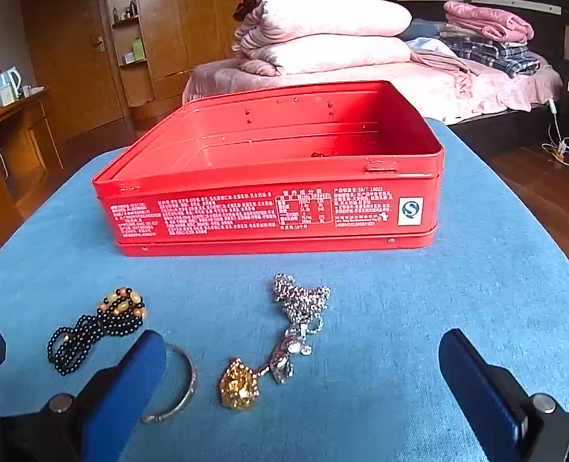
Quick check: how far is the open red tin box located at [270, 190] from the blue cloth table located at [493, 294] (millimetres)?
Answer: around 150 mm
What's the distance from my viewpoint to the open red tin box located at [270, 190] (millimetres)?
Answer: around 201 mm
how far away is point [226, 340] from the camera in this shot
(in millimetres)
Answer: around 174 mm
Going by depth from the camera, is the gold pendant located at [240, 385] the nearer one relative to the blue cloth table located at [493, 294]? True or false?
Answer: true
